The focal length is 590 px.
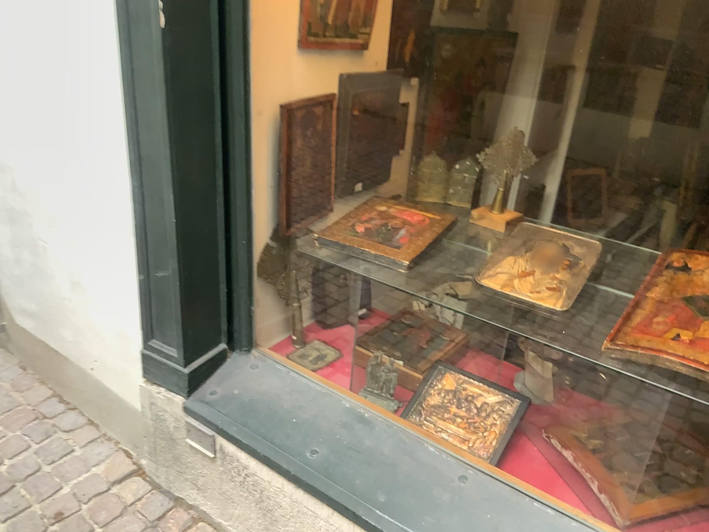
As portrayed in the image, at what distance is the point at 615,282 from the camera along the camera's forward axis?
107 centimetres

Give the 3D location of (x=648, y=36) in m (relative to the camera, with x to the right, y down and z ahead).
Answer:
(0.46, -0.35, 0.91)

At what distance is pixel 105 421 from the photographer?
2.08 metres

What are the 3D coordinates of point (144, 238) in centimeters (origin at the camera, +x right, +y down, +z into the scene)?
(-55, -8, 159)

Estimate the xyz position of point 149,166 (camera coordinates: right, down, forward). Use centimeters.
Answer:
(-50, -25, 148)

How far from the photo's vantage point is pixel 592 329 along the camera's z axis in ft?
3.96

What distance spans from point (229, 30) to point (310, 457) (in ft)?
3.38

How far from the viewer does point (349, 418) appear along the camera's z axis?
1.53m

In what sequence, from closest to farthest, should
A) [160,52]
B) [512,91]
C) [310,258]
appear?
[512,91] → [160,52] → [310,258]

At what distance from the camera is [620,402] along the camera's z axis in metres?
1.13

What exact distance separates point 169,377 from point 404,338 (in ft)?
2.36

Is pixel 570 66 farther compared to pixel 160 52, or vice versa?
pixel 160 52

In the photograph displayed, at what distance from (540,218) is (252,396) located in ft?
2.99

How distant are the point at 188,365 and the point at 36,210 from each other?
84 cm

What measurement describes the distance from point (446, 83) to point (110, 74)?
2.83ft

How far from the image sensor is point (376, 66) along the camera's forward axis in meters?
1.75

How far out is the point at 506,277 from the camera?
4.60 ft

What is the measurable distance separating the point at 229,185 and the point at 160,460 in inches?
36.3

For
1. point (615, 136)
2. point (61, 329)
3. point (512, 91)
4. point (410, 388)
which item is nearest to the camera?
point (615, 136)

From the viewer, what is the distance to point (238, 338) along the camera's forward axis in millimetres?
1741

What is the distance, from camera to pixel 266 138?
155 cm

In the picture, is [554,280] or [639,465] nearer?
[639,465]

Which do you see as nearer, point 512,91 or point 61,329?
point 512,91
